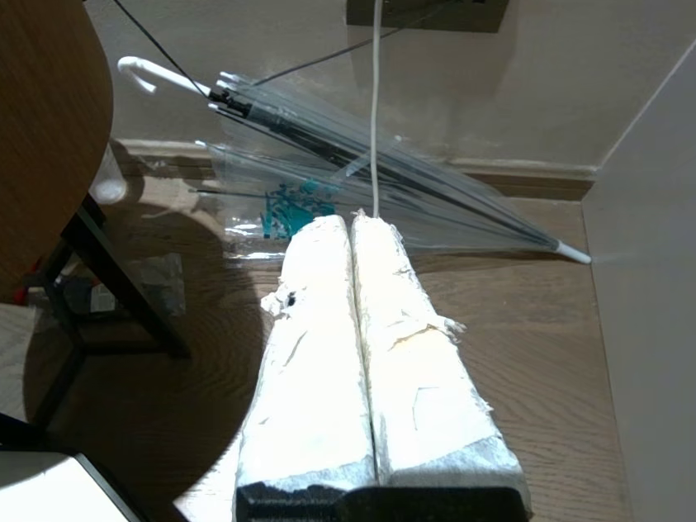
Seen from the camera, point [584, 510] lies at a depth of 66 cm.
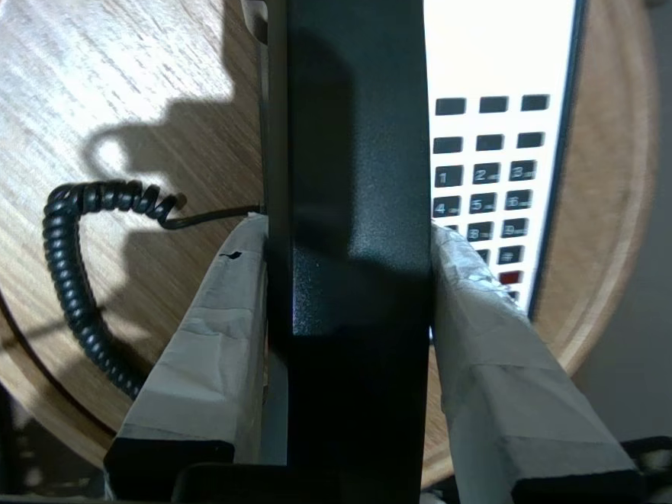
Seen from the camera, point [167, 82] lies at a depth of 25 cm.
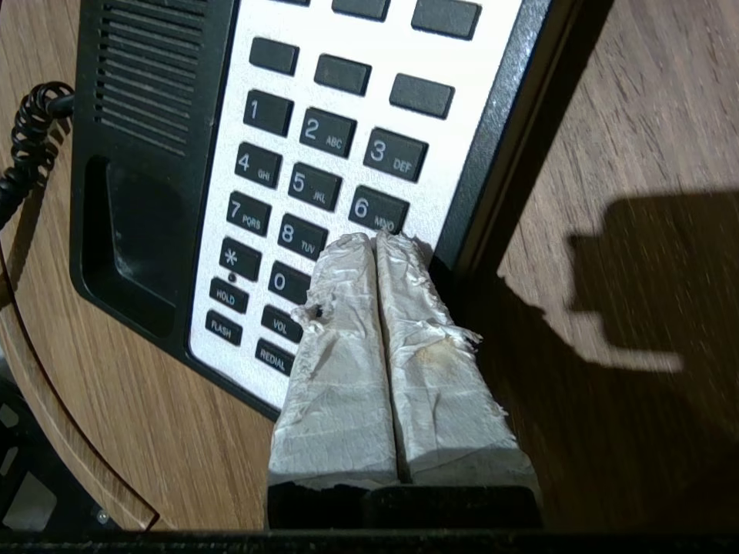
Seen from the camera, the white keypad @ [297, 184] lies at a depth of 14 cm.
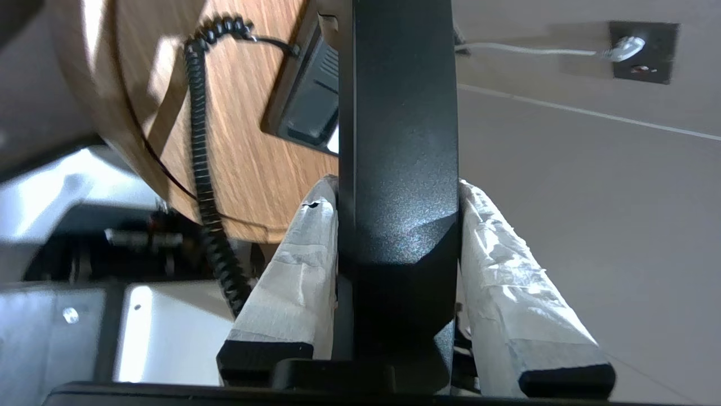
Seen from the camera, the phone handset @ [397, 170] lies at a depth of 9 cm.
